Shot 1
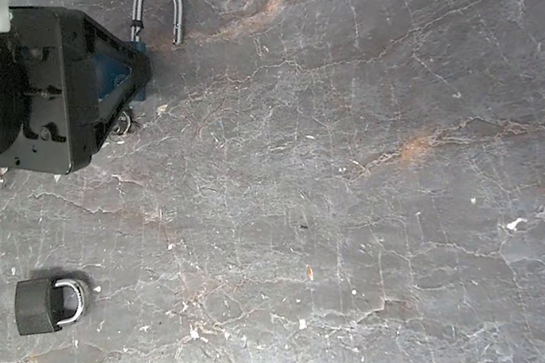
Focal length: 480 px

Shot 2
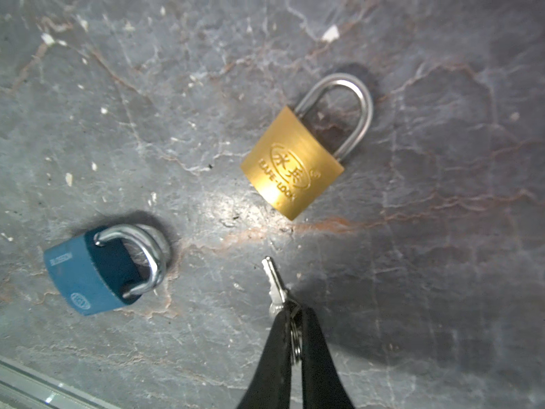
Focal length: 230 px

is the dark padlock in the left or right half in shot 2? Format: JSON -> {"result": "left"}
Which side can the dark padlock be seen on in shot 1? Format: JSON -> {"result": "left"}
